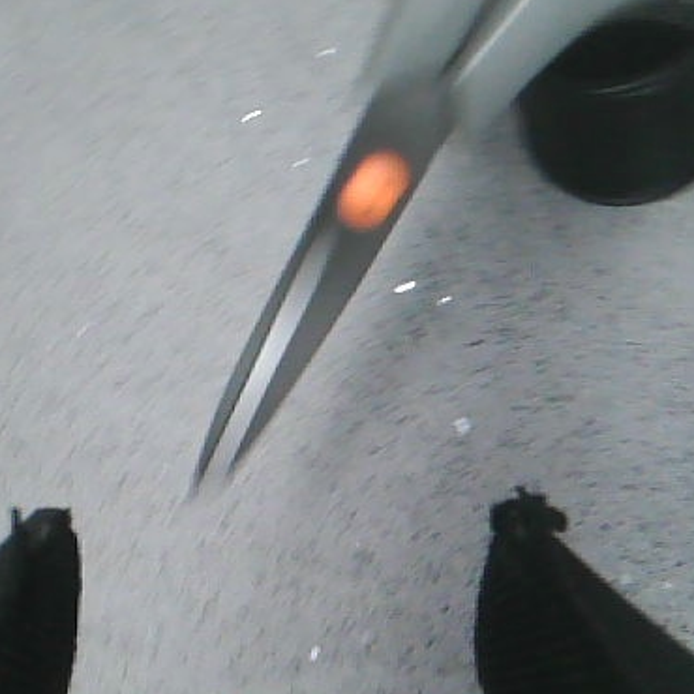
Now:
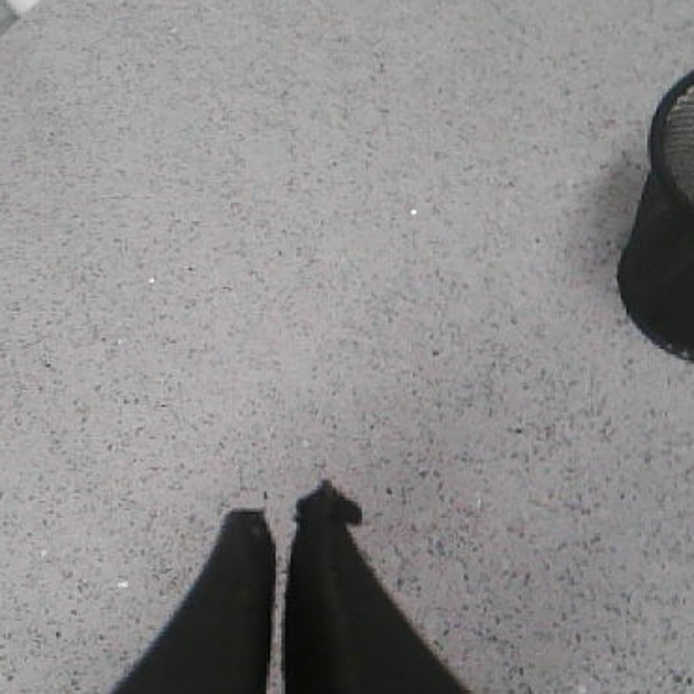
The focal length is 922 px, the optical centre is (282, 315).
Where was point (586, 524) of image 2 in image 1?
[573, 411]
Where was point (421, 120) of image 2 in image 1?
[278, 64]
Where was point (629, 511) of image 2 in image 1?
[610, 381]
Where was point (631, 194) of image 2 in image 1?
hidden
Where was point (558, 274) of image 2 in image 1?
[462, 167]
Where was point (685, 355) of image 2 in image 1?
[619, 202]
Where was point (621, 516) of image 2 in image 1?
[605, 390]
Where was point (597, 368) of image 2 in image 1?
[532, 248]
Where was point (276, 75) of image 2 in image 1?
[125, 77]
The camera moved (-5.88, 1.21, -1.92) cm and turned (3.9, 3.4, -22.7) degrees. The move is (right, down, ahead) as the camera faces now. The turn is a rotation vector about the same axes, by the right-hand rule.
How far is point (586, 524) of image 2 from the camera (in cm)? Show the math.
Match in image 1: (573, 411)
Lens distortion: small
With the camera's turn undone = (573, 411) rotated by (-3.9, -3.4, 22.7) degrees = (447, 566)
Parallax in x = 447 - 586 = -139 px
Pixels from centre = 447 - 282 = 165 px
Depth = (focal length * move right - pixels from centre * move ahead) / parallax = (922 * (-5.88) - 165 * (-1.92)) / (-139) = (-5421.36 - (-316.8)) / (-139) = -5104.56 / (-139) = 36.7 cm
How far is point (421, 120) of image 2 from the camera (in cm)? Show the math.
Match in image 1: (278, 64)
Lens distortion: small
With the camera's turn undone = (278, 64) rotated by (-3.9, -3.4, 22.7) degrees = (309, 136)
Parallax in x = 309 - 421 = -112 px
Pixels from centre = 309 - 282 = 27 px
Depth = (focal length * move right - pixels from centre * move ahead) / parallax = (922 * (-5.88) - 27 * (-1.92)) / (-112) = (-5421.36 - (-51.84)) / (-112) = -5369.52 / (-112) = 47.9 cm
